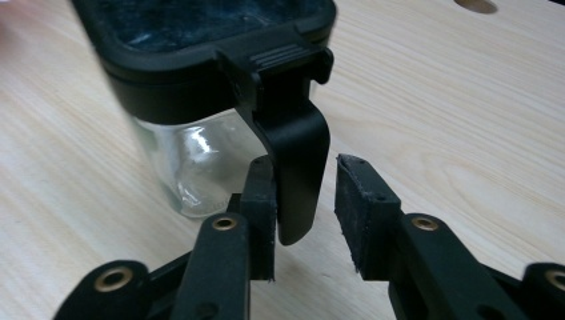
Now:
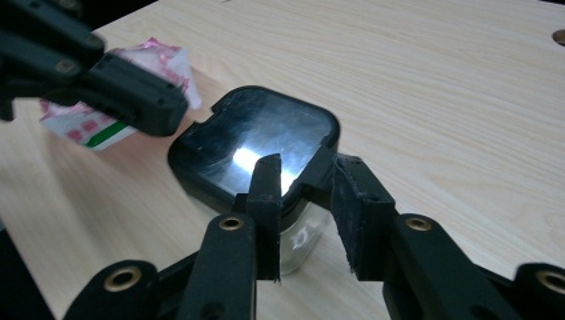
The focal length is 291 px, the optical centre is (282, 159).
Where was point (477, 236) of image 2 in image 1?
hidden
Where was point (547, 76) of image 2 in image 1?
[453, 32]
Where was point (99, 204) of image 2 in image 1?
out of view
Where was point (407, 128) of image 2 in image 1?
hidden
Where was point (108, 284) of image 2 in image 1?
on the gripper
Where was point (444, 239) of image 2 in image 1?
on the gripper
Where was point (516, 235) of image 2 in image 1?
[402, 179]
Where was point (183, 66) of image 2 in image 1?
out of view
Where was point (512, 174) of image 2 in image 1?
[407, 116]
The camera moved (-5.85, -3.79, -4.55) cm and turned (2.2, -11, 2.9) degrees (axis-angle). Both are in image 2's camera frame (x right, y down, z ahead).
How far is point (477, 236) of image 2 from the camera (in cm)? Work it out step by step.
In image 1: hidden, so can't triangulate
Depth by eye ~ 19.4 cm
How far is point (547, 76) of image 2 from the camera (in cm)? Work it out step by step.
In image 1: (453, 32)
Lens distortion: small
With the camera's turn undone = (453, 32) rotated by (-2.2, 11, -2.9) degrees = (527, 17)
Parallax in y = 17 - 76 = -59 px
Pixels from centre = 17 - 159 = -142 px
Depth = (focal length * move down - pixels from centre * move ahead) / parallax = (291 * (-3.79) - (-142) * (-4.55)) / (-59) = (-1102.89 - 646.1) / (-59) = -1748.99 / (-59) = 29.6 cm
